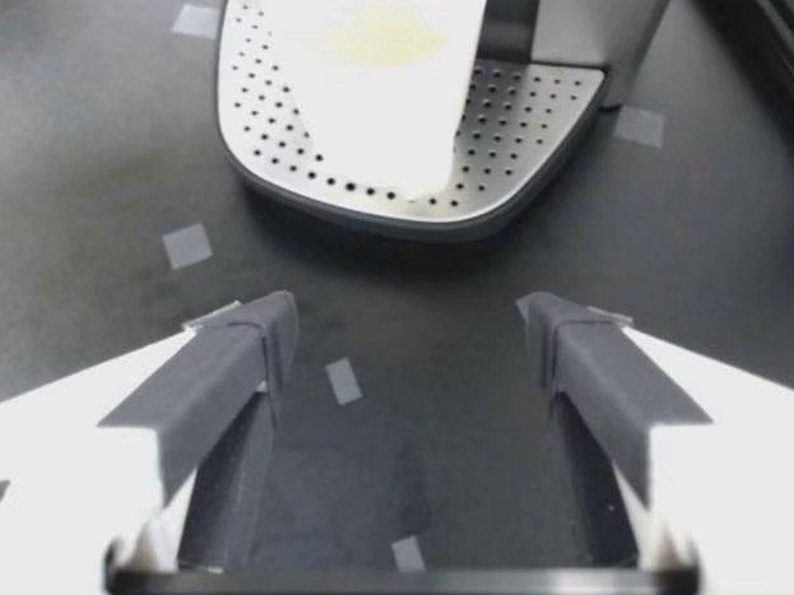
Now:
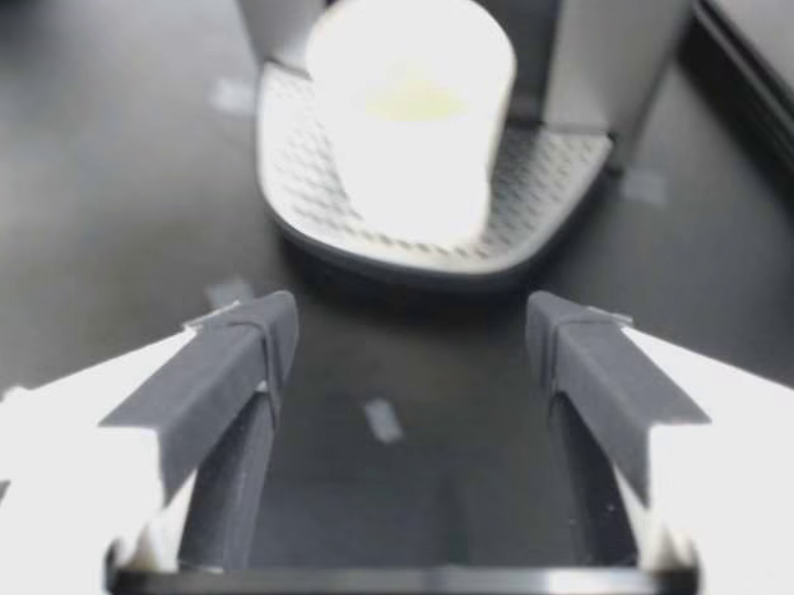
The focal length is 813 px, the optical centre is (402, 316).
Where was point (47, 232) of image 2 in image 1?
out of view
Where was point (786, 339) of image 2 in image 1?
[786, 297]
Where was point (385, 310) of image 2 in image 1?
[352, 261]
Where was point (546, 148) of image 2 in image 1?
[530, 83]
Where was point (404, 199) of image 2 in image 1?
[368, 143]
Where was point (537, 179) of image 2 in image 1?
[519, 117]
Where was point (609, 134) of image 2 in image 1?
[603, 68]
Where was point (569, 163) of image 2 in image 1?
[556, 101]
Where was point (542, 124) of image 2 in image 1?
[528, 55]
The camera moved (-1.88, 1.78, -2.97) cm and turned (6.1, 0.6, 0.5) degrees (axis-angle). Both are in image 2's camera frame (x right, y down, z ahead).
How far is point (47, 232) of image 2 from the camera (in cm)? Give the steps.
Match in image 1: out of view, so can't triangulate
Depth by eye ~ 42.9 cm
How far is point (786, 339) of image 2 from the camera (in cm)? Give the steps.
Match in image 1: (786, 297)
Lens distortion: small
Corrected for the turn = (786, 297) rotated by (-6.1, -0.6, -0.5) degrees = (777, 380)
Disparity in y = 380 - 339 = 41 px
Pixels from centre = 380 - 316 = 64 px
Depth = (focal length * move down - pixels from centre * move ahead) / disparity = (813 * 1.78 - 64 * (-2.97)) / 41 = (1447.14 - (-190.08)) / 41 = 1637.22 / 41 = 39.9 cm
